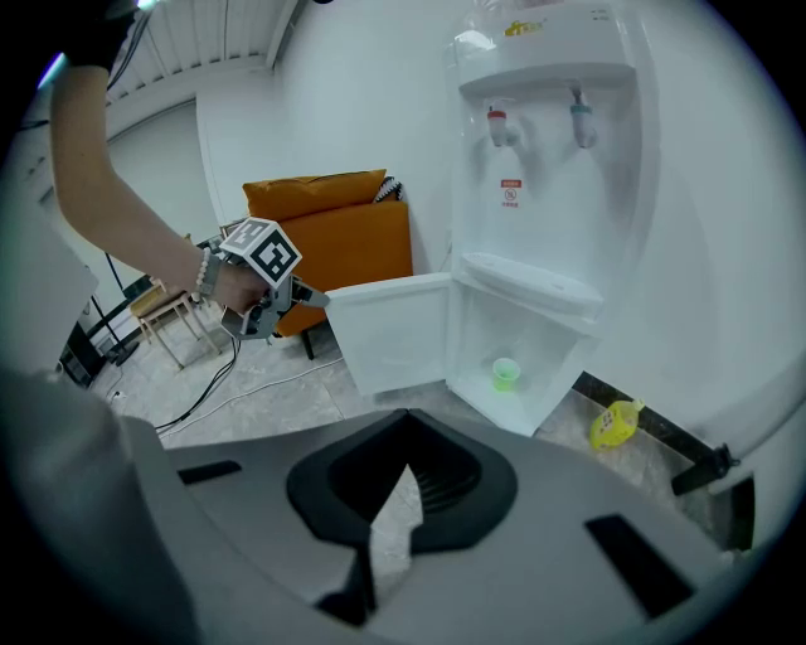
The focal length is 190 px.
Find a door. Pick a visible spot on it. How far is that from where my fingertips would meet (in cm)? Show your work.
Where the fingertips would meet: pixel (398, 406), depth ≈ 10.7 cm
Door: pixel (392, 334), depth ≈ 42.4 cm
Ahead = object depth - fingertip depth = 42.4 - 10.7 = 31.7 cm
Right of the fingertips ≈ -3.4 cm
Down from the fingertips ≈ -1.4 cm
Distance = √(ahead² + right² + down²) = √(31.7² + (-3.4)² + (-1.4)²) = 31.9 cm
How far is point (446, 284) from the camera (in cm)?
39.0
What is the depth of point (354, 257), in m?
0.700
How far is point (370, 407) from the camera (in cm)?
56.4
